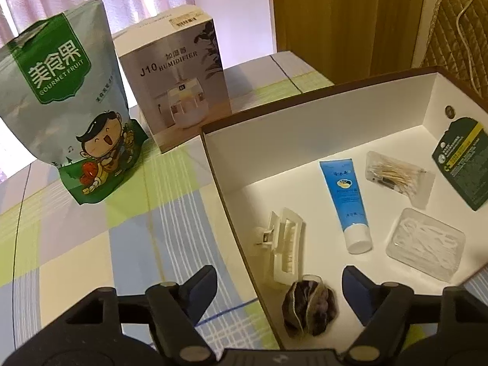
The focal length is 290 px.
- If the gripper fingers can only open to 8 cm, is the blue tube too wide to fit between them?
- No
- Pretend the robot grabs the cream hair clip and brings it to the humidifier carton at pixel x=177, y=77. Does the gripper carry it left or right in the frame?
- Left
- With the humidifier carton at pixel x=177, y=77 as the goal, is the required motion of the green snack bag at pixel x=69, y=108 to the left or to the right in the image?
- Right
